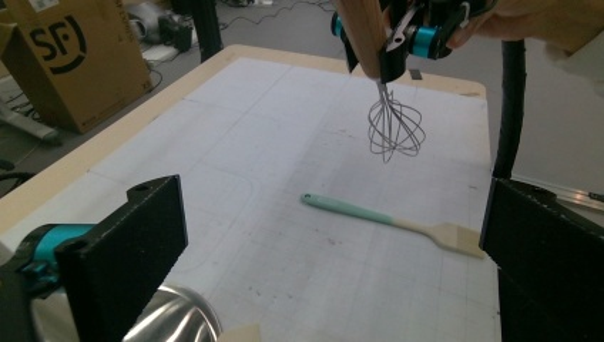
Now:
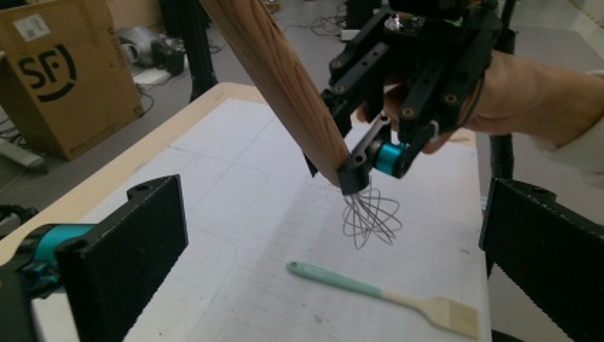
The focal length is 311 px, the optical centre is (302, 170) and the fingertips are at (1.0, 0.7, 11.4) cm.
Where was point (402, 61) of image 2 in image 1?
out of view
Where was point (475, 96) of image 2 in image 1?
out of view
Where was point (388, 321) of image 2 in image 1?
[397, 243]
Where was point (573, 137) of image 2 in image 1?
[583, 43]
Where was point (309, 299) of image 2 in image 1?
[323, 226]
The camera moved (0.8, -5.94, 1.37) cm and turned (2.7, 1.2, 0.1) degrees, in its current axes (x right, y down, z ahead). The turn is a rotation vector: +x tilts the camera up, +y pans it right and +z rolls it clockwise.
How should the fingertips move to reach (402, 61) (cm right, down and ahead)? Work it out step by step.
Match in image 1: out of view, so can't triangulate
Depth by eye ≈ 19.7 cm
Right of the camera = (x - centre x) · depth / focal length = (402 - 302) · 19.7 / 311 = 6.3 cm
Down from the camera = (y - centre y) · depth / focal length = (61 - 170) · 19.7 / 311 = -6.9 cm
From the fingertips = (right, down, depth) - fingertips = (6.3, -6.9, 19.7) - (1.0, 0.7, 11.4) = (5.3, -7.6, 8.3) cm
Would the fingertips close on that exact spot? no
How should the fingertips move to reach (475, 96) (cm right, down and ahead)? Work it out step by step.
Match in image 1: out of view, so can't triangulate
Depth by eye ≈ 18.0 cm
Right of the camera = (x - centre x) · depth / focal length = (475 - 302) · 18.0 / 311 = 10.0 cm
Down from the camera = (y - centre y) · depth / focal length = (96 - 170) · 18.0 / 311 = -4.3 cm
From the fingertips = (right, down, depth) - fingertips = (10.0, -4.3, 18.0) - (1.0, 0.7, 11.4) = (9.0, -5.0, 6.6) cm
Would the fingertips close on that exact spot? no
